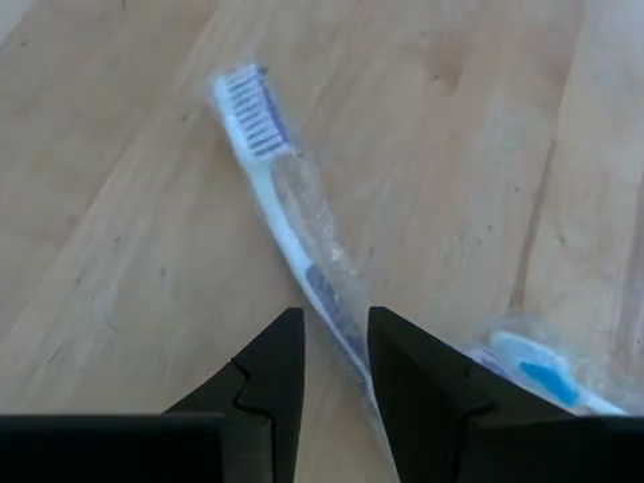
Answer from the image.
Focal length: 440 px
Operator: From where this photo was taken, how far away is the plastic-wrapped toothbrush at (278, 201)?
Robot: About 13.6 cm from the camera.
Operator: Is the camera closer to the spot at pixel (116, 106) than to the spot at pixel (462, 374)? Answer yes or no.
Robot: no
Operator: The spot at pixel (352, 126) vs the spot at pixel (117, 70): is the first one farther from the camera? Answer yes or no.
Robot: yes
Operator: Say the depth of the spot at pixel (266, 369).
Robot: Maybe 7.1 cm.
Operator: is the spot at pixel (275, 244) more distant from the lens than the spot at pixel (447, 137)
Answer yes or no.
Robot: no
